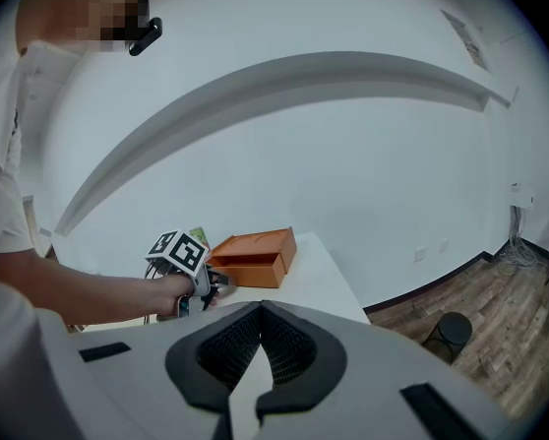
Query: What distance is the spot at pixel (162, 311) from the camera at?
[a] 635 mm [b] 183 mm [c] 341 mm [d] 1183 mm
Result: b
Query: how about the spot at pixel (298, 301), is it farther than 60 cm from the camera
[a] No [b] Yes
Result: a
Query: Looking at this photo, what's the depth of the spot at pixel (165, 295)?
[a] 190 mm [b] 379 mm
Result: a
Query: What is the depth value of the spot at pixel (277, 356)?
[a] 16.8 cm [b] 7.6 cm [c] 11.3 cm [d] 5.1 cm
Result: b
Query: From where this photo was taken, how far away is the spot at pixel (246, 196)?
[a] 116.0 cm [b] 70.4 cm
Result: b
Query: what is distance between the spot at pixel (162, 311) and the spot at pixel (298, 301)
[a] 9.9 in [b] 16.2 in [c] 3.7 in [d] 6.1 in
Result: a
